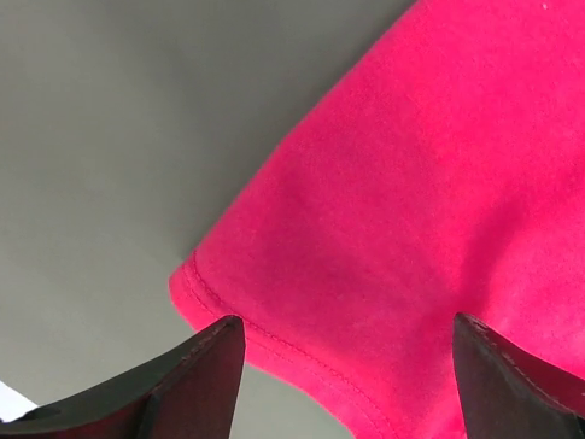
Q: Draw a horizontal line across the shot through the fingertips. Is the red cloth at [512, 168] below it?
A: No
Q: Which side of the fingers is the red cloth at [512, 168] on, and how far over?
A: Right: 4.3cm
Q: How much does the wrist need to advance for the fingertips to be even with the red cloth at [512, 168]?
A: 1.8cm
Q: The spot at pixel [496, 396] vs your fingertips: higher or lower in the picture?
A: Lower
